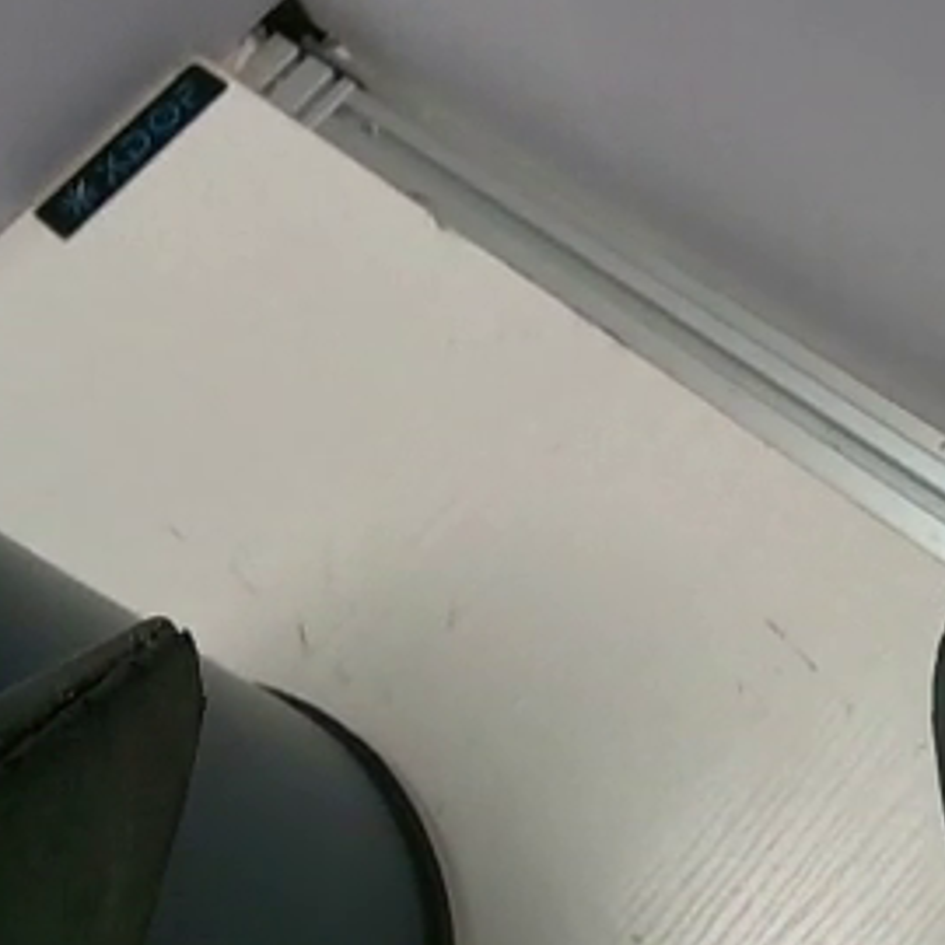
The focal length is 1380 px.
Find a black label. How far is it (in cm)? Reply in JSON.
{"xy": [194, 85], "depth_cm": 67.3}
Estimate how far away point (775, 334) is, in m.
0.547
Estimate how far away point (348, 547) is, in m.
0.532
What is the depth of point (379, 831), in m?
0.432
